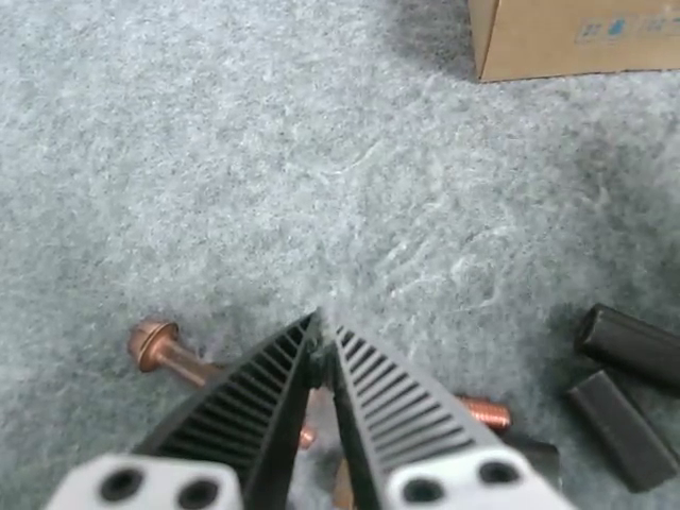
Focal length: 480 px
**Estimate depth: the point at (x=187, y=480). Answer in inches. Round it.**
Seen from the camera, the point at (x=187, y=480) lies at a depth of 3 inches.

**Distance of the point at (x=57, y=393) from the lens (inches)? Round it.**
The range from the camera to the point at (x=57, y=393) is 7 inches.

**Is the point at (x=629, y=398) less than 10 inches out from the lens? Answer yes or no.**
Yes

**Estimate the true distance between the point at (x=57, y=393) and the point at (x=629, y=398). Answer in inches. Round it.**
The point at (x=629, y=398) lies at a distance from the point at (x=57, y=393) of about 8 inches.

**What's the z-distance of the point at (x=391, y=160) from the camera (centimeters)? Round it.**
Measured from the camera, the point at (x=391, y=160) is 20 centimeters away.

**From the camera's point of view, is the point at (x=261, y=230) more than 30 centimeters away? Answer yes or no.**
No

